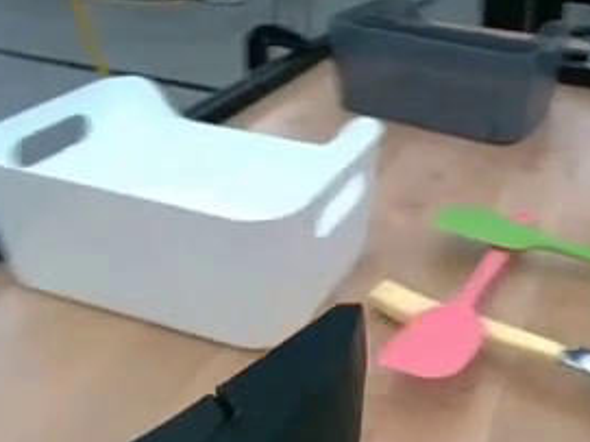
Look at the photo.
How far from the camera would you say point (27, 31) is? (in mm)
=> I'd say 3457 millimetres.
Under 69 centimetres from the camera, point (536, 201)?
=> Yep
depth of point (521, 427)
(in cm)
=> Looks like 29.7 centimetres.
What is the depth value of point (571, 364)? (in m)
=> 0.304 metres, roughly.
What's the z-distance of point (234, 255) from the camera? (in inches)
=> Somewhere near 12.3 inches.
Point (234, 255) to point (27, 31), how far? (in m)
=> That's roughly 3.468 metres.
